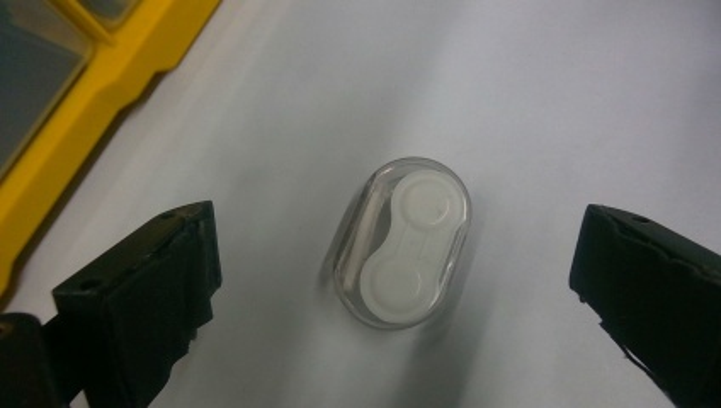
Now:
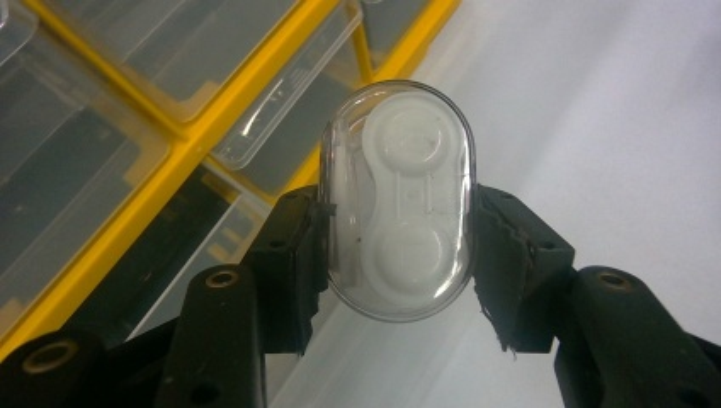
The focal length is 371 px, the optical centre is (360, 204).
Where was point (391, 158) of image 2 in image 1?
moved
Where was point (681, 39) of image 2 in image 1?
out of view
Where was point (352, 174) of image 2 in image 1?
moved
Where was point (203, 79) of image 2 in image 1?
out of view
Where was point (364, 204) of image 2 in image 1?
moved
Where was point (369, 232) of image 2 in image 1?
moved
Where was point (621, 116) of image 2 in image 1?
[516, 53]
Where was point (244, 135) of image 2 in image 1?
out of view
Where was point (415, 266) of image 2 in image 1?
moved
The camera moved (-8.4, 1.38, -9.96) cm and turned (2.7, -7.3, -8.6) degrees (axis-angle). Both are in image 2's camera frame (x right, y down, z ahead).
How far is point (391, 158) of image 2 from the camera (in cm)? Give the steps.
Same point in image 1: it moved, so can't triangulate
Estimated depth ≈ 8.2 cm
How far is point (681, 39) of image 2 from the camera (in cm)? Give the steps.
Same point in image 1: out of view, so can't triangulate
Estimated depth ≈ 27.5 cm
